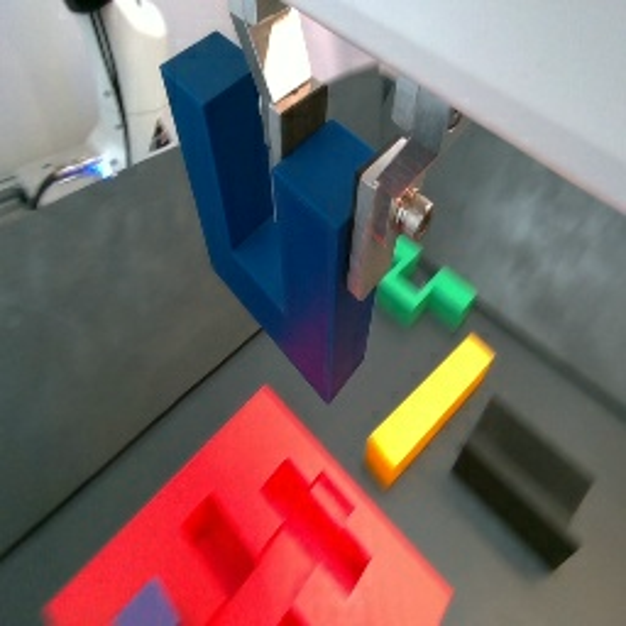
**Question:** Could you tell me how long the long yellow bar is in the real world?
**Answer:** 208 millimeters or so.

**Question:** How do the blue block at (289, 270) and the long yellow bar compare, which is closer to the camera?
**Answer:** the blue block

